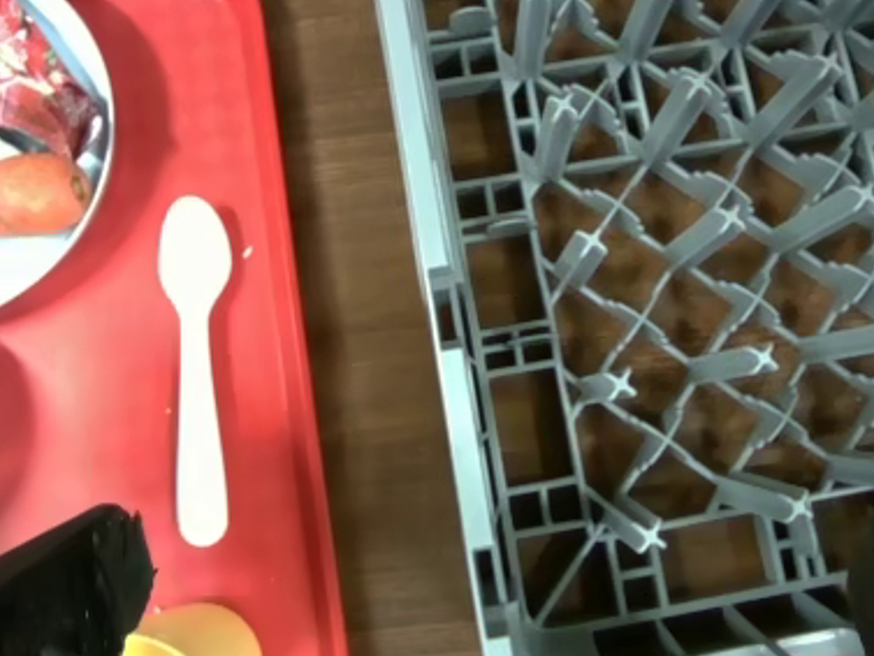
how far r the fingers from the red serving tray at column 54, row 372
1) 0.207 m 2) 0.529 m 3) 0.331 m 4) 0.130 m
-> 3)
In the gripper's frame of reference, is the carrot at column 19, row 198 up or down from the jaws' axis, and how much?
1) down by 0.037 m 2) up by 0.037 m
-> 1)
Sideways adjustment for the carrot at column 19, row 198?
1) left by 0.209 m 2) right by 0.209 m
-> 1)
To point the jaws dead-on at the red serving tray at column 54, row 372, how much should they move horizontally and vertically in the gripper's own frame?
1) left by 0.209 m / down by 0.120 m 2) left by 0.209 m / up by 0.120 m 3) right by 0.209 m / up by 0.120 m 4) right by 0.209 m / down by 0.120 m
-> 1)
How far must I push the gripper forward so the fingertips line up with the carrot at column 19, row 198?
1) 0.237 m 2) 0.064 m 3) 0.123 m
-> 1)
